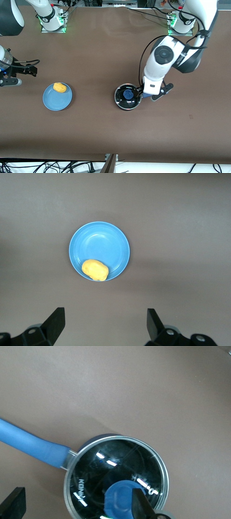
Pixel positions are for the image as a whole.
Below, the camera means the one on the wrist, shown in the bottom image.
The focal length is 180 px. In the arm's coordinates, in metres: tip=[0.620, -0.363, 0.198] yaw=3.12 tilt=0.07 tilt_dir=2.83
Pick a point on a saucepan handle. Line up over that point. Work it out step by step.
Saucepan handle: at (15, 440)
Spot straight below the gripper: (78, 455)
Offset right in the picture ≈ -0.095 m
Offset up in the picture ≈ 0.028 m
Picture right, in the arm's axes = (cos(yaw), sin(yaw)) = (cos(3.12), sin(3.12)) = (-1.000, 0.022)
Picture up, in the arm's axes = (-sin(yaw), cos(yaw)) = (-0.022, -1.000)
Move = offset right × picture right + offset up × picture up = -0.095 × (-1.000, 0.022) + 0.028 × (-0.022, -1.000) = (0.094, -0.030) m
Goal = tip + move = (0.620, -0.363) + (0.094, -0.030) = (0.714, -0.393) m
Length of the move = √(0.094² + (-0.030)²) = 0.099 m
Lined up to begin with (within 0.02 m)? 0.099 ≥ 0.02, so no
